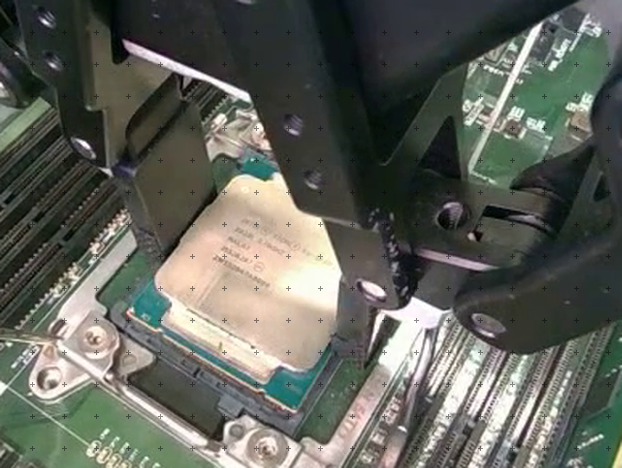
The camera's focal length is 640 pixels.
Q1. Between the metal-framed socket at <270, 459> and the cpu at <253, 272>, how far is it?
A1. about 4.2 centimetres

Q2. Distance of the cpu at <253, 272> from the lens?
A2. about 14.8 centimetres

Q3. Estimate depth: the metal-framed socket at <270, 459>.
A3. about 13.3 centimetres

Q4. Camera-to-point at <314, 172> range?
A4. about 9.0 centimetres

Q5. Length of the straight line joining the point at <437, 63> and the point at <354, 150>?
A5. about 1.6 centimetres

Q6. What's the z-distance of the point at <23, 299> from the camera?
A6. about 15.4 centimetres

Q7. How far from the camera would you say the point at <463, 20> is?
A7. about 6.6 centimetres

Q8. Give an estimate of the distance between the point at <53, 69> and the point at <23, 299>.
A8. about 7.5 centimetres

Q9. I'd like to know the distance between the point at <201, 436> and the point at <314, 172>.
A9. about 7.3 centimetres

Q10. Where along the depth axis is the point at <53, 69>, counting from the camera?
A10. about 9.9 centimetres

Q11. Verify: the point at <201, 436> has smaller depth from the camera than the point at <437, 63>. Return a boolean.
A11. false

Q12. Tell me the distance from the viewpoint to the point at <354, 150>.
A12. about 8.2 centimetres

